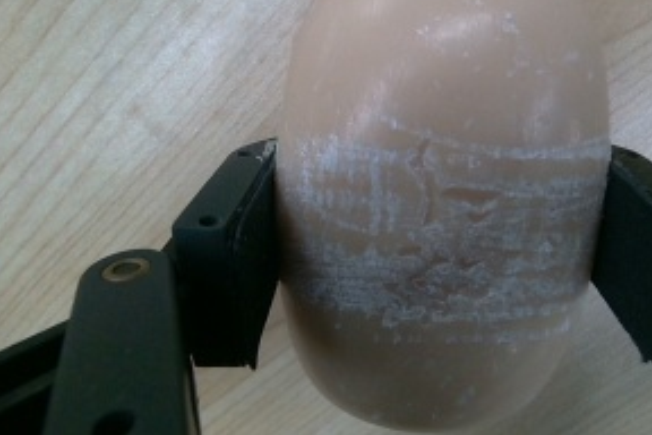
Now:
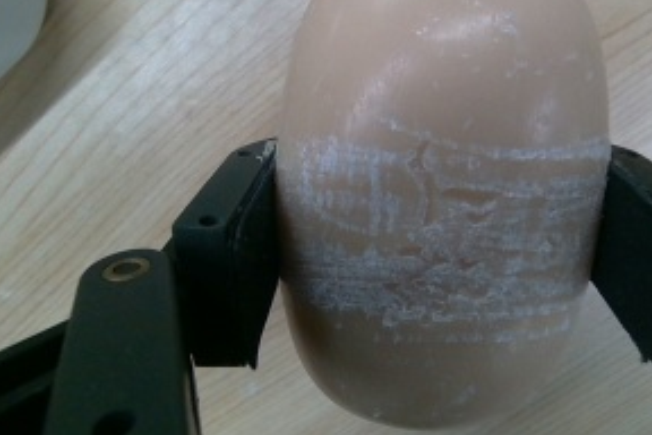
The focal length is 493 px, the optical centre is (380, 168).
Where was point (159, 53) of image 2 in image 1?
out of view
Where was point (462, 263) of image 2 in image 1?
moved
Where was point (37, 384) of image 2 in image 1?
on the gripper
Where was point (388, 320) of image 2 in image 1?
moved
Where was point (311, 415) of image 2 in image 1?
out of view
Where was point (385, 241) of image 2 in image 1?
moved
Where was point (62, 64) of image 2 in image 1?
out of view
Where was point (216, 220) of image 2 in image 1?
on the gripper
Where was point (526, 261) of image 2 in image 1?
moved
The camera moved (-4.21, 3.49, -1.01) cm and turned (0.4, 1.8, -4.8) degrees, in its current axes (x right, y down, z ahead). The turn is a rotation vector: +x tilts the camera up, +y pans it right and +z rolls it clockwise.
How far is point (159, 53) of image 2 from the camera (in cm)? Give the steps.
In image 1: out of view, so can't triangulate
Depth ≈ 11.8 cm
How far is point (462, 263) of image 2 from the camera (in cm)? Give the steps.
In image 1: it moved, so can't triangulate
Depth ≈ 6.8 cm
